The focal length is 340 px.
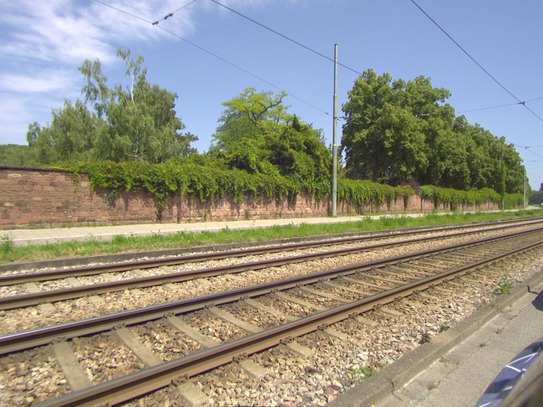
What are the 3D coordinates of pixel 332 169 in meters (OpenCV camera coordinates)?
(4.24, -2.30, 24.14)

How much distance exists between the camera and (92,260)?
23.7 ft

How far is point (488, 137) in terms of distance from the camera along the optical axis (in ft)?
206

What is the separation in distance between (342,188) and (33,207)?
19.0m

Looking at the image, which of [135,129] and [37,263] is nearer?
[37,263]

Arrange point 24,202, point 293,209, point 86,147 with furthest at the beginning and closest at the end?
point 86,147 > point 293,209 > point 24,202

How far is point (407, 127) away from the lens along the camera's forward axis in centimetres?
3513

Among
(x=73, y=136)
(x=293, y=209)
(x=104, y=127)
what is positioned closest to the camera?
(x=293, y=209)

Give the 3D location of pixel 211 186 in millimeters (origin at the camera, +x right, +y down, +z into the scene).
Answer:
(-2913, -776, 16143)

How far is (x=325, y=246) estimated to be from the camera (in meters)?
11.3

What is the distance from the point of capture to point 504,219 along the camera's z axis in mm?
29389

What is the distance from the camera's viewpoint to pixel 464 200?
47200 millimetres

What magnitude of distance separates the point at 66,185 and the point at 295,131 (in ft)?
46.6

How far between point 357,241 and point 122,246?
8233mm

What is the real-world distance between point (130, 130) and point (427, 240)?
81.8ft

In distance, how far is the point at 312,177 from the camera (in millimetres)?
22120

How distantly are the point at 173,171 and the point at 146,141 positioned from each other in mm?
15565

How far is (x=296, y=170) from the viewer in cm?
2101

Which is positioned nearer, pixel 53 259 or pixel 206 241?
pixel 53 259

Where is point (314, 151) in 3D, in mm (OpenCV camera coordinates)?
(2767, -3307, 22498)

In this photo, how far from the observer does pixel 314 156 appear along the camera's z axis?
2251 cm

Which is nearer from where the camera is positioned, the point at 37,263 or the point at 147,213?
the point at 37,263

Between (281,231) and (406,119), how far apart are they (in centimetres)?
2869
